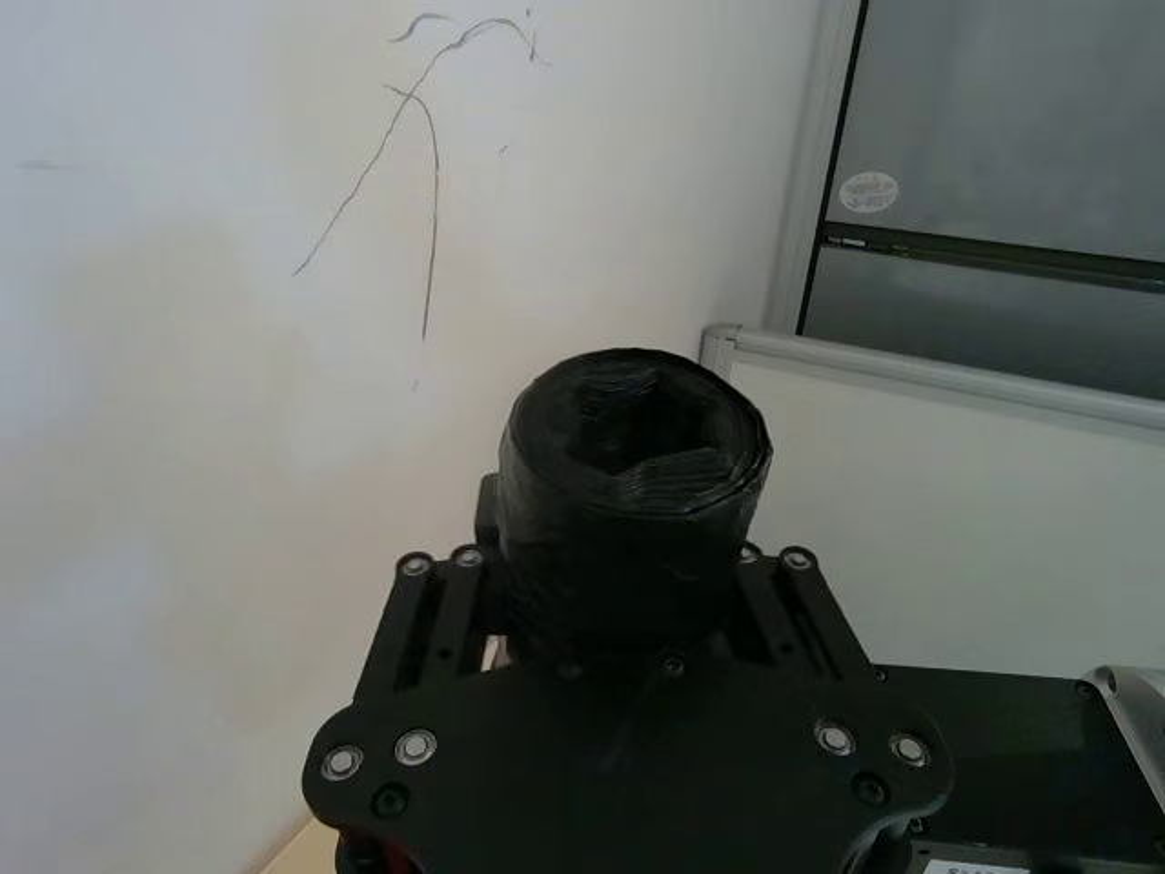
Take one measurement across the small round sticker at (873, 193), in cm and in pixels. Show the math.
True span ≈ 7.7 cm
Edges: (838, 193), (898, 193)
Span in the image = 898 − 838 = 60 px
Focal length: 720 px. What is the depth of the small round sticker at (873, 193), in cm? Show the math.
Distance from the camera = focal length × true span ÷ span in the image = 720 × 7.7 ÷ 60 = 92.4 cm
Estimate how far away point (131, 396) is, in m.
0.218
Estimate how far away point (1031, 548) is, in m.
0.722
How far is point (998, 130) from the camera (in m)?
0.896
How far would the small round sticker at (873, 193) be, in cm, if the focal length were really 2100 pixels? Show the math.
Distance from the camera = focal length × true span ÷ span in the image = 2100 × 7.7 ÷ 60 = 269.5 cm
